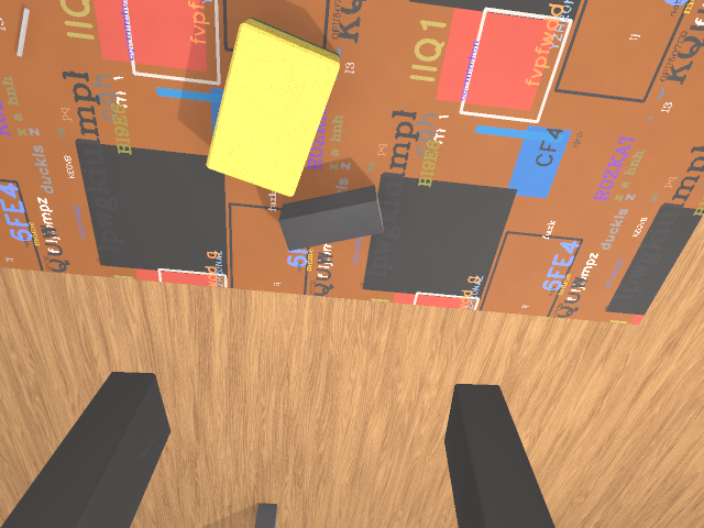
the sponge at pixel x=271, y=107 camera range = 35 cm
depth to the spot at x=222, y=337 = 141 cm
the spot at x=422, y=318 depth (from camera) = 138 cm
which farther the spot at x=663, y=347 vs the block at pixel x=331, y=218 = the spot at x=663, y=347
deeper object, the spot at x=518, y=327 vs the spot at x=614, y=46 = the spot at x=518, y=327
depth at the spot at x=409, y=455 = 174 cm
